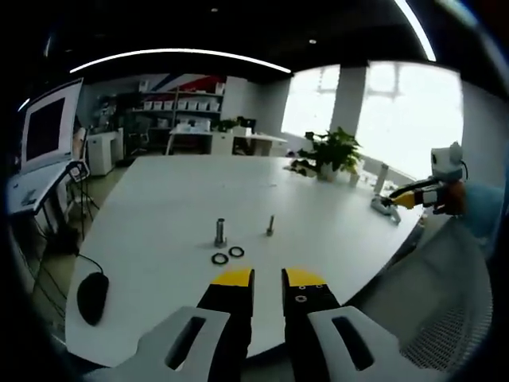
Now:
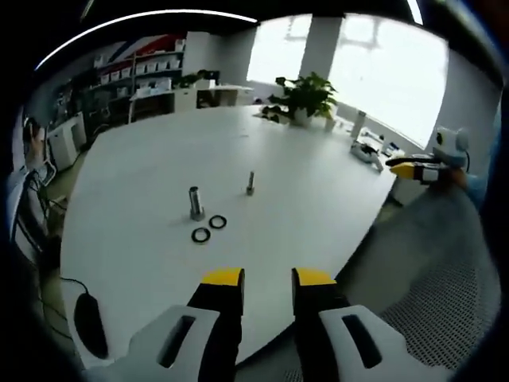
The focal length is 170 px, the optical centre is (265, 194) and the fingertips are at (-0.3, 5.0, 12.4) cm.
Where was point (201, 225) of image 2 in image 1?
[222, 252]
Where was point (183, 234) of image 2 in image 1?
[204, 256]
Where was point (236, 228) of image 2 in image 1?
[252, 259]
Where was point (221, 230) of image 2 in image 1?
[238, 258]
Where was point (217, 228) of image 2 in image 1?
[235, 256]
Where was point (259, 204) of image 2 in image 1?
[278, 245]
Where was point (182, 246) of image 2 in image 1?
[201, 265]
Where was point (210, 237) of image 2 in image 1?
[228, 262]
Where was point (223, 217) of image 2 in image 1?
[242, 249]
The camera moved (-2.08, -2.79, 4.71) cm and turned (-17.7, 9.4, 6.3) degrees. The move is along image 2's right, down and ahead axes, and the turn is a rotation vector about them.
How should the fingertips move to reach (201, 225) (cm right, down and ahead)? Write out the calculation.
In image 1: (222, 252)
Lens distortion: too large to triangulate
Estimated depth ≈ 30.0 cm
Right of the camera ≈ -12.1 cm
Down from the camera ≈ 5.9 cm
Offset = (right, down, depth) - fingertips = (-12.1, 5.9, 30.0) - (-0.3, 5.0, 12.4) = (-11.8, 0.9, 17.6) cm
Is that point where the fingertips would close? no
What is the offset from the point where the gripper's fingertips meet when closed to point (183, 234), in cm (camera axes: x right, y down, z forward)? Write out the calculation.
In image 1: (204, 256)
Lens distortion: too large to triangulate
Estimated depth ≈ 27.7 cm
Right of the camera ≈ -15.0 cm
Down from the camera ≈ 7.3 cm
Offset = (right, down, depth) - fingertips = (-15.0, 7.3, 27.7) - (-0.3, 5.0, 12.4) = (-14.7, 2.3, 15.3) cm
Is that point where the fingertips would close? no
